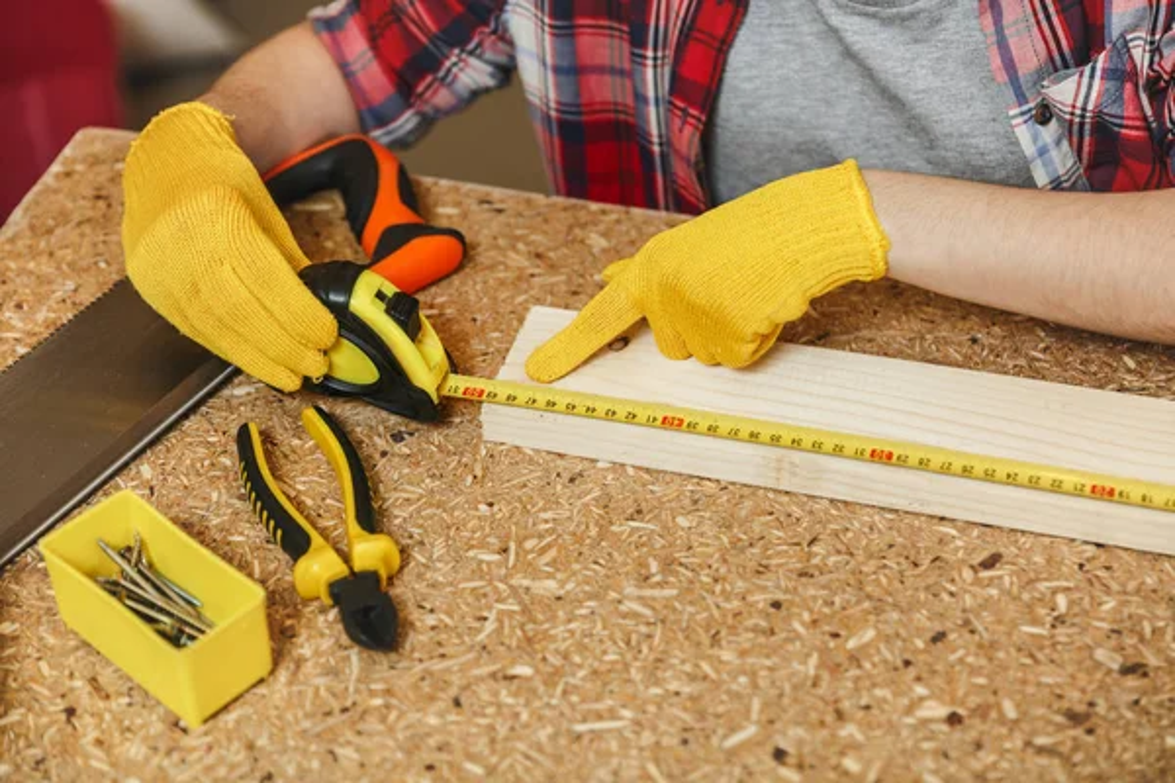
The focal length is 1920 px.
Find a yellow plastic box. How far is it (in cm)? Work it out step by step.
Pixel: (134, 637)
Edges: (63, 525), (251, 686)
Span in the image = √((251 - 63)² + (686 - 525)²) = 248 px
Real span ≈ 10.9 cm
Depth = focal length × real span / span in the image = 1920 × 10.9 / 248 = 84.4 cm
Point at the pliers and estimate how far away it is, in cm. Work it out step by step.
Pixel: (312, 545)
Edges: (253, 423), (388, 648)
Span in the image = √((388 - 253)² + (648 - 423)²) = 262 px
Real span ≈ 12.2 cm
Depth = focal length × real span / span in the image = 1920 × 12.2 / 262 = 89.4 cm
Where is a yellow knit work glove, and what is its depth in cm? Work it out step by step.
Pixel: (731, 275)
Edges: (527, 368), (872, 212)
Span in the image = √((872 - 527)² + (368 - 212)²) = 379 px
Real span ≈ 19.3 cm
Depth = focal length × real span / span in the image = 1920 × 19.3 / 379 = 97.8 cm
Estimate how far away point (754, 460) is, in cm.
95.4
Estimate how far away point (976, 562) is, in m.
0.917
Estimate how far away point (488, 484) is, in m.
0.962
